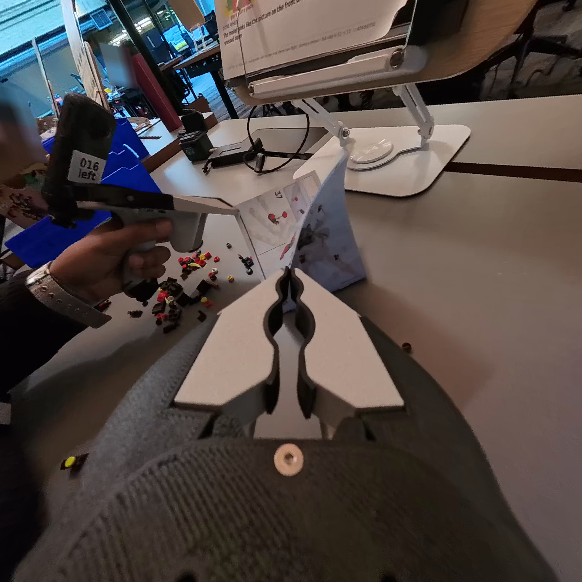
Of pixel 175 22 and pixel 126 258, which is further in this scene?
pixel 175 22

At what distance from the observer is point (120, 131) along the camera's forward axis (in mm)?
709

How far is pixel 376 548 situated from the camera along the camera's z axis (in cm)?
3.9

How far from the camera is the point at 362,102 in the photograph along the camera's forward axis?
2.024 metres

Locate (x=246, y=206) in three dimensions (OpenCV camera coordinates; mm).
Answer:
(-46, -88, 254)

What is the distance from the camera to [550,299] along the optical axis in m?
0.184

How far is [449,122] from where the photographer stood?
1.205ft

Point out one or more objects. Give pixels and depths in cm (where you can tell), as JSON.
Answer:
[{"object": "cable", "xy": [260, 162]}, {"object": "sheet", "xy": [315, 28], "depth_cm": 23.4}, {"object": "booklet", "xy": [327, 252], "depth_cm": 20.0}]

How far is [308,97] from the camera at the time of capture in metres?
0.276

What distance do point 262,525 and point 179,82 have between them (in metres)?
5.071

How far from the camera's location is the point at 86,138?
0.787ft

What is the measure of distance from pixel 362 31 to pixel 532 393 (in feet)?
1.010

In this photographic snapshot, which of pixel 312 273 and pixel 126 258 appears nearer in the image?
pixel 312 273

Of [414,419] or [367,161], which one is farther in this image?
[367,161]

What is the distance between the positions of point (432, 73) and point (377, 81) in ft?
0.156

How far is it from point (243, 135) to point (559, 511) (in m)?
0.807

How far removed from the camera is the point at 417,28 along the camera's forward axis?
18.5 cm

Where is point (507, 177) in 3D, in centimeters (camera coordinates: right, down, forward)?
(23.7, -12.4, 26.8)
